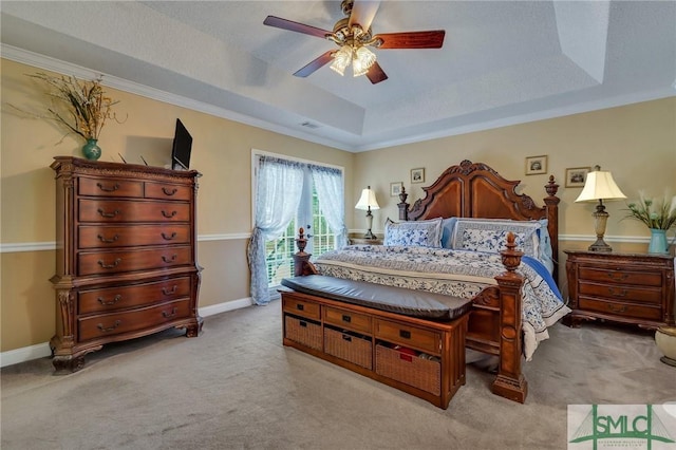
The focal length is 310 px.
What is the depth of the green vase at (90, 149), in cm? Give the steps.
Endpoints: (91, 139), (91, 160)
Physical size ≈ 19.7 cm
Apparent size = 160 - 139 = 21 px
Depth = focal length * physical size / apparent size = 310 * 19.7 / 21 = 290.8 cm
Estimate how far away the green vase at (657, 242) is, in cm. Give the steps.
Endpoints: (658, 228), (658, 254)
Physical size ≈ 25.9 cm
Apparent size = 254 - 228 = 26 px
Depth = focal length * physical size / apparent size = 310 * 25.9 / 26 = 308.8 cm
